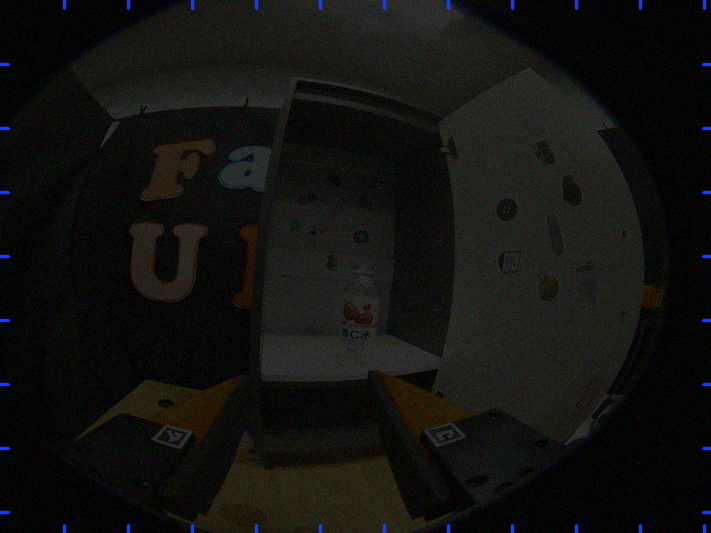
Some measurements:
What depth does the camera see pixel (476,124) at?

0.35 m.

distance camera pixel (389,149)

Depth: 0.62 m.

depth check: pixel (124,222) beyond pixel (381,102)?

Yes

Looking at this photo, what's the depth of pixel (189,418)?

It's about 0.07 m away.

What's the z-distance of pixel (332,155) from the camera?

I'd say 0.66 m.

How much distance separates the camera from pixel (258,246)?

0.30 m, roughly.

